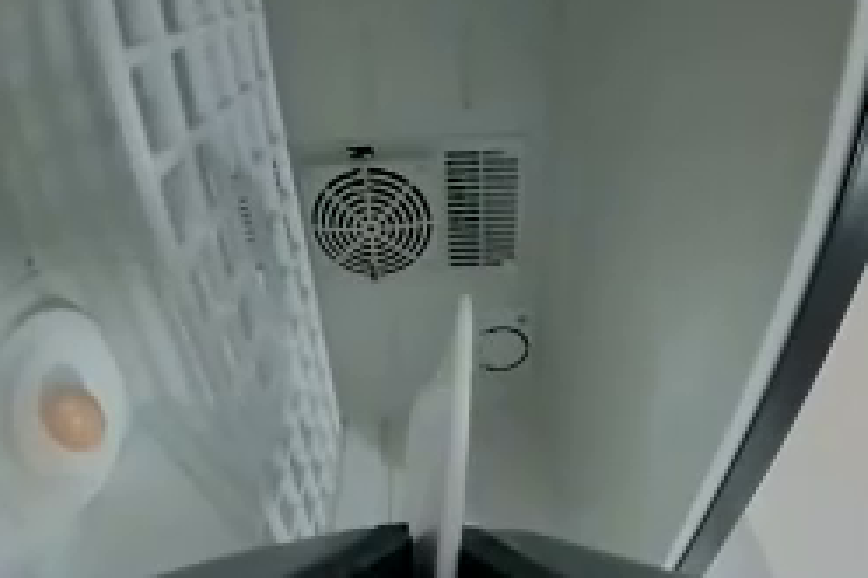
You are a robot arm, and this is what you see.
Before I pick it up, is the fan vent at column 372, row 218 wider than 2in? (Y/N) Y
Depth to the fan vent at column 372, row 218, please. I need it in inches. 13.3in
